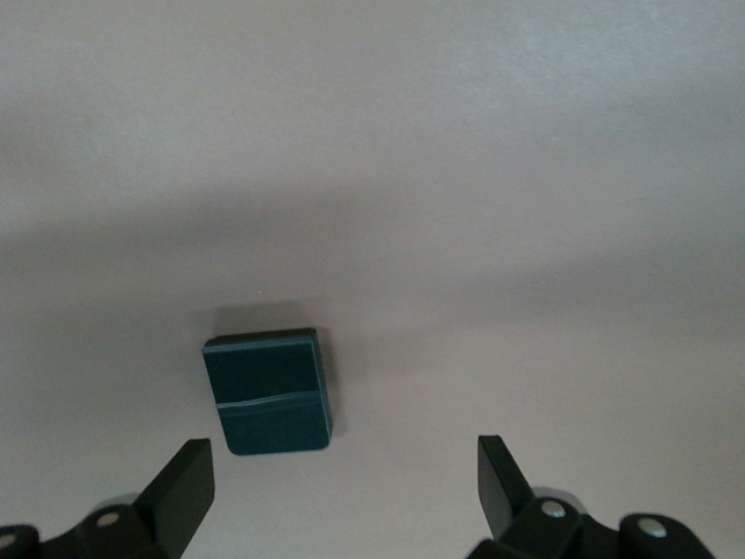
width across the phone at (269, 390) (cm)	7.0
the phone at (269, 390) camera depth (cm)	28.1
